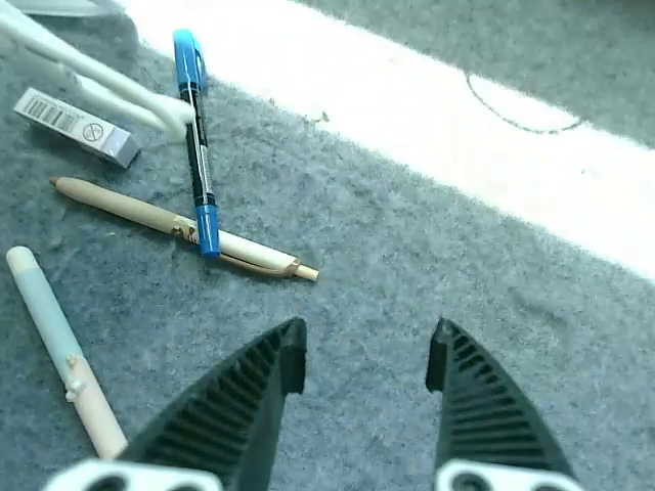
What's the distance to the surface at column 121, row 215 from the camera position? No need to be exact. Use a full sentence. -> The distance from the camera to the surface at column 121, row 215 is 23 cm.
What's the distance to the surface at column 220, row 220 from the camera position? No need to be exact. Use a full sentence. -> The distance from the camera to the surface at column 220, row 220 is 24 cm.
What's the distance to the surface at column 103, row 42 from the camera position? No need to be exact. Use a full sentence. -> The distance from the camera to the surface at column 103, row 42 is 26 cm.
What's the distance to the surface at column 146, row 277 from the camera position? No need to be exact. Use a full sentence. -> The distance from the camera to the surface at column 146, row 277 is 23 cm.
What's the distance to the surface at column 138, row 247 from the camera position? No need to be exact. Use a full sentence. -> The distance from the camera to the surface at column 138, row 247 is 23 cm.
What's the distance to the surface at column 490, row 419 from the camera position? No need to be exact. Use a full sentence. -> The distance from the camera to the surface at column 490, row 419 is 9 cm.
